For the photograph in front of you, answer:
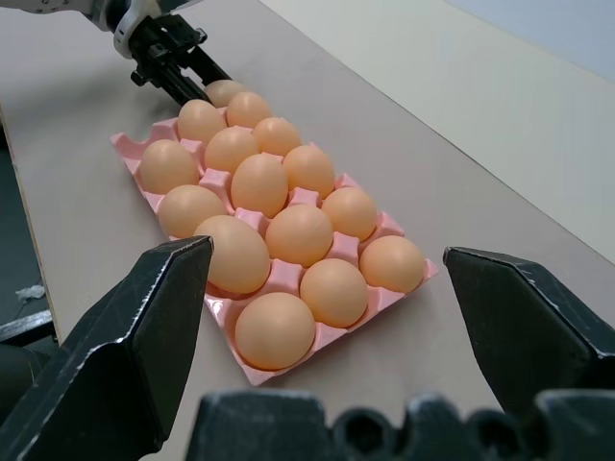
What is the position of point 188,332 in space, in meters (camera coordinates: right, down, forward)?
(-0.025, 0.022, 0.082)

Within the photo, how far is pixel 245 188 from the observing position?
0.256 meters

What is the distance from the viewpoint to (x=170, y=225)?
9.13 inches

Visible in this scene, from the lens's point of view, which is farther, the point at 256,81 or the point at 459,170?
the point at 256,81

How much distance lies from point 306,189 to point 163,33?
0.685ft

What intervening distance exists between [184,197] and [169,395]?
180 millimetres

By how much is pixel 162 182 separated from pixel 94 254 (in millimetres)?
69

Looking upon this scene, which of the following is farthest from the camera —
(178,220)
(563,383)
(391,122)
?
(391,122)

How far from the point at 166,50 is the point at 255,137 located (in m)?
0.129

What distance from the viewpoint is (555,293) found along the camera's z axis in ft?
0.218

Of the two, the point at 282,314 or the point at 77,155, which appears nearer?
the point at 282,314

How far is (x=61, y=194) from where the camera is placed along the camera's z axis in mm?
293

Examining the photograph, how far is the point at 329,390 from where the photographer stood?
0.690 ft

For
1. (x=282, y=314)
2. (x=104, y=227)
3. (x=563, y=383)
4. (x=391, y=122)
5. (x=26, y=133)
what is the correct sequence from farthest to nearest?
1. (x=391, y=122)
2. (x=26, y=133)
3. (x=104, y=227)
4. (x=282, y=314)
5. (x=563, y=383)

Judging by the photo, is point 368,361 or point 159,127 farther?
point 159,127

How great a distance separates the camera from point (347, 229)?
0.249 metres

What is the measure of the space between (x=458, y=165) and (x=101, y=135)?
1.114 ft

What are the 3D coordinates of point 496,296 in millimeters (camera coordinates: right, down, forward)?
(40, 14, 79)

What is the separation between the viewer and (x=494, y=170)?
369 mm

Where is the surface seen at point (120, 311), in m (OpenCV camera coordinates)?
(-0.029, 0.013, 0.061)

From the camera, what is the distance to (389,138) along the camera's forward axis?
0.393 meters

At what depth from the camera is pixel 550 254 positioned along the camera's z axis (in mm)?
296

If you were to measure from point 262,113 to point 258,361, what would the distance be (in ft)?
0.724
